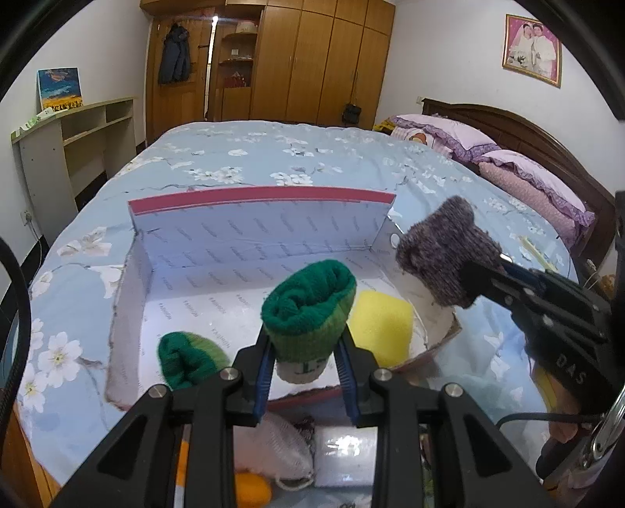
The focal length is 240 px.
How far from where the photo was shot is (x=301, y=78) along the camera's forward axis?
2142mm

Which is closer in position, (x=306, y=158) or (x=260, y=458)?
(x=260, y=458)

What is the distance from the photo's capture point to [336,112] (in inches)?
99.23

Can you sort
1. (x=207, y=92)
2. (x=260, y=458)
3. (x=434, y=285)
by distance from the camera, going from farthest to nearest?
(x=207, y=92) > (x=434, y=285) > (x=260, y=458)

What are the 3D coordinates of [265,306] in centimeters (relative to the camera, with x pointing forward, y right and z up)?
(9.6, -1.5, -1.6)

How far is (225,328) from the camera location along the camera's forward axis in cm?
20.0

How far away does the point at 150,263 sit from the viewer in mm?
225

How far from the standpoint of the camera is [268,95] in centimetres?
221.6

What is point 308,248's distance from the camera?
27.9cm

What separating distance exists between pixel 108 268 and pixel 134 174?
1.138ft

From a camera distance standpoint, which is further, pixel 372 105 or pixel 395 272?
pixel 372 105

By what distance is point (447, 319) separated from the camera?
18.9cm

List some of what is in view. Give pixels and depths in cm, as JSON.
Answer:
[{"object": "rolled green knit sock", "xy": [309, 309], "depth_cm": 9.3}, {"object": "red-rimmed cardboard box", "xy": [258, 195], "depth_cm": 21.1}]

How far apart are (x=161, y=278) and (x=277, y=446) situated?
207 millimetres

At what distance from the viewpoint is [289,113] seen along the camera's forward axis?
2.428 metres

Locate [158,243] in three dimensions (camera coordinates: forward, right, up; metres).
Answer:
(0.212, -0.147, 0.024)

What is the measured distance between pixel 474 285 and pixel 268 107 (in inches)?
114.99

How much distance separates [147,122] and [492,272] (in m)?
3.677
